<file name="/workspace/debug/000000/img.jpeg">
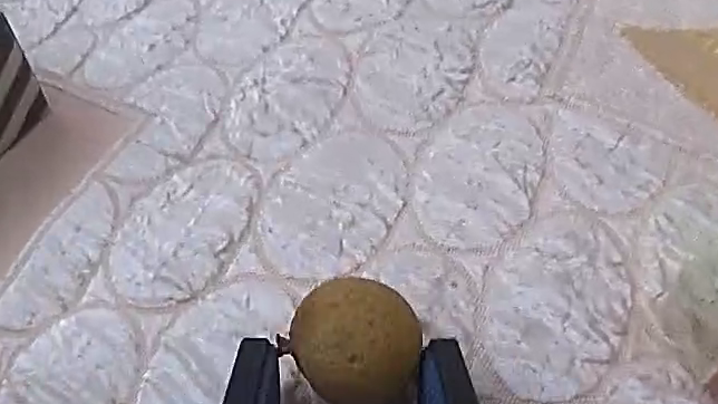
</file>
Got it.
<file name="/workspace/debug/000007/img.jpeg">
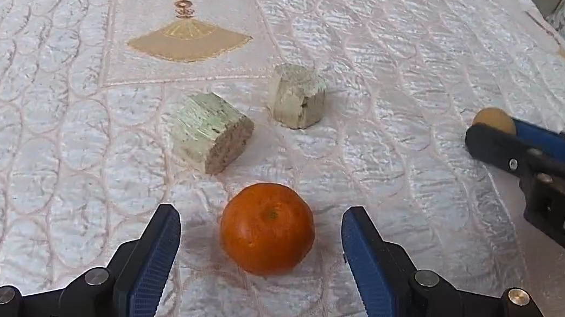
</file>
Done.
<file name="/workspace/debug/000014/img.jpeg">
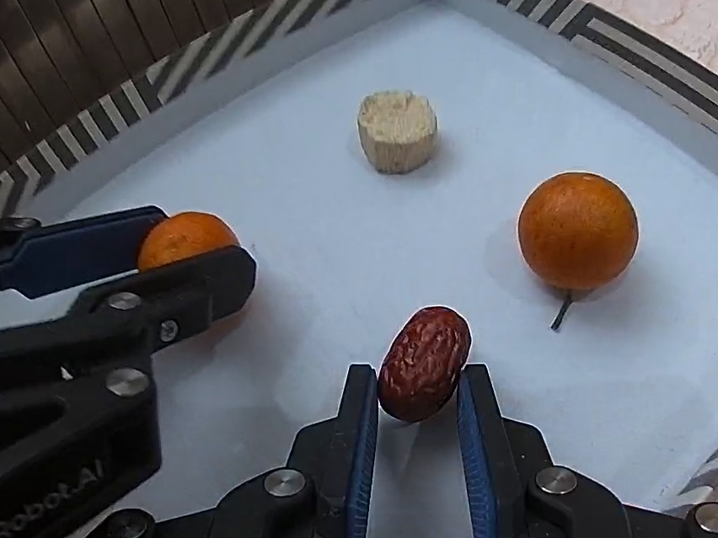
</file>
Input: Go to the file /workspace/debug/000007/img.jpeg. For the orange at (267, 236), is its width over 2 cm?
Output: yes
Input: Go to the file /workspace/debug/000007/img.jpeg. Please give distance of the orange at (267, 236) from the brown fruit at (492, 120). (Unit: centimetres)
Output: It's about 14 cm.
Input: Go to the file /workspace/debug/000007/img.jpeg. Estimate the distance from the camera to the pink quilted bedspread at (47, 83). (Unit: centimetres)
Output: Estimated at 17 cm.
